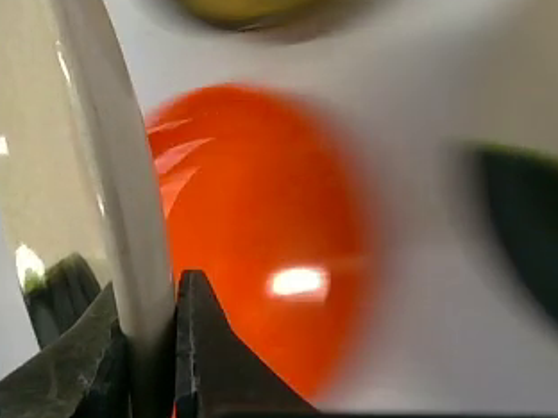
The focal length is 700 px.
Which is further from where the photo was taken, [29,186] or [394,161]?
[394,161]

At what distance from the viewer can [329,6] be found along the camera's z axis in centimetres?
29.4

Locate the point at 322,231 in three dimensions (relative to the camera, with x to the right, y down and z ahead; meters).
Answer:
(0.016, 0.009, 0.281)

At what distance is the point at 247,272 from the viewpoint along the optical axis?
0.301 metres

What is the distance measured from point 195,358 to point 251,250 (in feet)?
0.679

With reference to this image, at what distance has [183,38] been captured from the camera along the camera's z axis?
0.344m

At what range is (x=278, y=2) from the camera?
301mm

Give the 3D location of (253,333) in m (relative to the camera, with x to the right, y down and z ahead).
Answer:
(-0.011, 0.052, 0.296)

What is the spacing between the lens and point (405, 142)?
0.891 ft

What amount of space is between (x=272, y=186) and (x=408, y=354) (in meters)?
0.087

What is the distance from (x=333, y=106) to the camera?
291mm

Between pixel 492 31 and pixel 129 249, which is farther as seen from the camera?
pixel 492 31

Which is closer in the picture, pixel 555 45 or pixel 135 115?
pixel 135 115

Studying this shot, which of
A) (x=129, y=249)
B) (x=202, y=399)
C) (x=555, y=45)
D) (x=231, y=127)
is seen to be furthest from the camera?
(x=231, y=127)

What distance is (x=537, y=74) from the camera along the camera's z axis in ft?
0.810

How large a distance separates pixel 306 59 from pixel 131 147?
0.201 metres

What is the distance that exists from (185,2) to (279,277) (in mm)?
137

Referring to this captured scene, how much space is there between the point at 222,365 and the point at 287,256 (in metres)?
0.200

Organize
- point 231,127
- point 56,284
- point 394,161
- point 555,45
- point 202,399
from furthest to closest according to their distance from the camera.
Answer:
point 231,127 → point 394,161 → point 555,45 → point 56,284 → point 202,399

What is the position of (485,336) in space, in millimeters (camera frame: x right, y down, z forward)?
(69, 43, 247)

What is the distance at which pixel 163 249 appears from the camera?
114 millimetres

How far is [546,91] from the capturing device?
24.4 cm

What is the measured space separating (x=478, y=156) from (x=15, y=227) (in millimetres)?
153
